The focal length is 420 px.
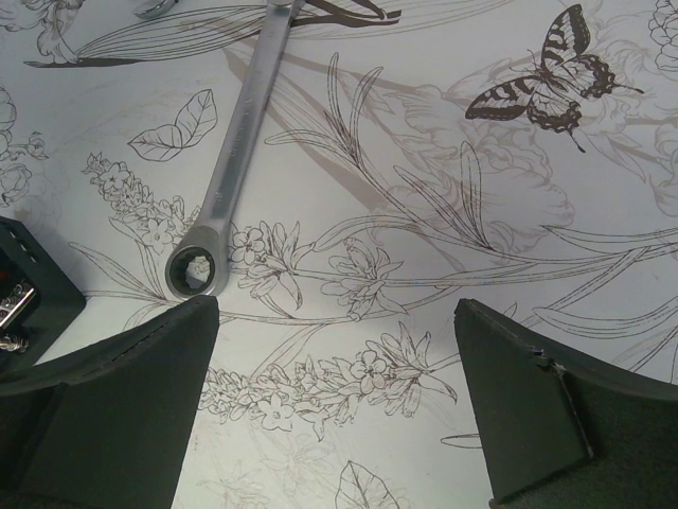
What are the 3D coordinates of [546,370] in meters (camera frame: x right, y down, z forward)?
(0.043, 0.024, 0.088)

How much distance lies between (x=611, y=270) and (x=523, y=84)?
11.4 cm

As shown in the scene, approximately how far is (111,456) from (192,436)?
0.17 meters

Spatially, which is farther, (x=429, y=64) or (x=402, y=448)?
(x=429, y=64)

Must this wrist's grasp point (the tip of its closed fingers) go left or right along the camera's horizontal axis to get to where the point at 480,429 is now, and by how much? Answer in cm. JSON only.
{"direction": "right", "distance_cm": 4.8}

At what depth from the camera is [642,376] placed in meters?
0.08

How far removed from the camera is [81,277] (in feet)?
0.87

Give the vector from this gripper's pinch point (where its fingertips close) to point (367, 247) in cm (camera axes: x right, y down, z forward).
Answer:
(2.0, -2.3, 8.7)

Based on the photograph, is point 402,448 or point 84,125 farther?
point 84,125

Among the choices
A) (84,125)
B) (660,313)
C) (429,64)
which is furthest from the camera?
(84,125)

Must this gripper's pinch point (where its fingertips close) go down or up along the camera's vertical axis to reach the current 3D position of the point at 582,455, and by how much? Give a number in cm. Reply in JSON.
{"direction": "down", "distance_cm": 1.8}

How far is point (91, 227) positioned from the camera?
0.27 meters

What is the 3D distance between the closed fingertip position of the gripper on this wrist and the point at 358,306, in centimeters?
8.3

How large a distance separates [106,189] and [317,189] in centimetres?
14.4

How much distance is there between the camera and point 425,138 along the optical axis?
24.1 centimetres

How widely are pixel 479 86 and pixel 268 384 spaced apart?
209 mm

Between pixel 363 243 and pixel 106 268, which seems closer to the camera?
pixel 363 243

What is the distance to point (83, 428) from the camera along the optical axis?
69 millimetres

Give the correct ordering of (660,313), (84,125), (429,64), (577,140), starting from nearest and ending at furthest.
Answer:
(660,313)
(577,140)
(429,64)
(84,125)

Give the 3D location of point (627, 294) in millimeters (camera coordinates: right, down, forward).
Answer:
(144, 19, 207)

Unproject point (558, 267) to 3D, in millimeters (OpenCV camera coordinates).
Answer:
(113, 6, 216)

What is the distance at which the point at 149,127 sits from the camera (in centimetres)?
27.6

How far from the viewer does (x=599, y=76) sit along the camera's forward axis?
22.9cm

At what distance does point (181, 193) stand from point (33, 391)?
0.715ft

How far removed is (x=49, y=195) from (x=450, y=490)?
0.31m

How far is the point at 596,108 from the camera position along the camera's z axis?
22.6cm

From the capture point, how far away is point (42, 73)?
11.86 inches
